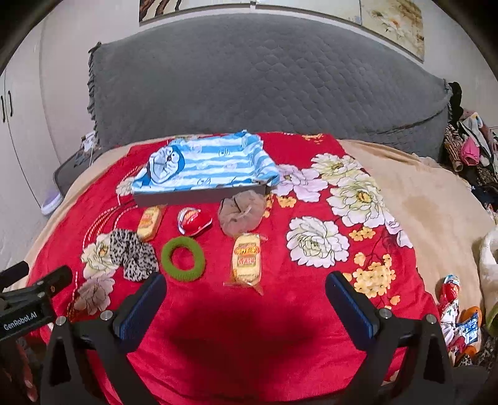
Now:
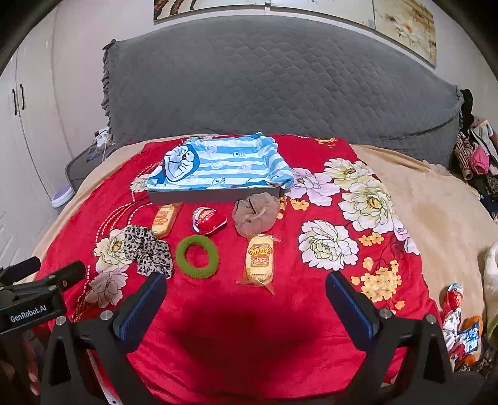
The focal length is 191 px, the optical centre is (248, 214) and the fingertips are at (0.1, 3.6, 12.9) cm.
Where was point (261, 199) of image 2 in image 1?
[246, 197]
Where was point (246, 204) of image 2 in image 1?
[231, 203]
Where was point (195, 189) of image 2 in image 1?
[180, 190]
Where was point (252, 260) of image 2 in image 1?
[239, 260]
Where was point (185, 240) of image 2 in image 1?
[170, 242]
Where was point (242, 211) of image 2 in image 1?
[227, 210]
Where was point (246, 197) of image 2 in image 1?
[231, 195]
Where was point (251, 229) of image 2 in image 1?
[237, 228]
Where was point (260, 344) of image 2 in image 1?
[253, 346]
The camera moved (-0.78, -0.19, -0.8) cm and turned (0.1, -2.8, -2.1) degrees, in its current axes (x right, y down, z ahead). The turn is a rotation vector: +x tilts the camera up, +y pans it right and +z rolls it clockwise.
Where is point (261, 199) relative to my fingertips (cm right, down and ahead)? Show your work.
In image 1: (246, 197)
Lens distortion: small
With the camera's turn undone = (246, 197) rotated by (-0.1, 2.8, 2.1) degrees = (256, 197)
Shift in x = 256 − 261 = -5 px, too small to triangulate
Depth by eye ≈ 32.3 cm
Right of the camera = (x − centre x) × depth ÷ focal length = (261 − 248) × 32.3 ÷ 191 = 2.2 cm
Down from the camera = (y − centre y) × depth ÷ focal length = (199 − 214) × 32.3 ÷ 191 = -2.5 cm
From the fingertips = (right, down, depth) − fingertips = (2.2, -2.5, 32.3) − (0.1, 3.6, 12.9) = (2.1, -6.1, 19.4) cm
Between the fingers? no
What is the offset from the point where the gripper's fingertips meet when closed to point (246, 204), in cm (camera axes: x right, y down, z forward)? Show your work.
In image 1: (231, 203)
Lens distortion: small
With the camera's turn undone = (231, 203) rotated by (-0.1, 2.8, 2.1) degrees = (241, 203)
Shift in x = 241 − 246 = -5 px, too small to triangulate
Depth by eye ≈ 31.9 cm
Right of the camera ≈ -0.2 cm
Down from the camera ≈ -1.8 cm
From the fingertips = (right, down, depth) − fingertips = (-0.2, -1.8, 31.9) − (0.1, 3.6, 12.9) = (-0.3, -5.4, 19.0) cm
Between the fingers? no
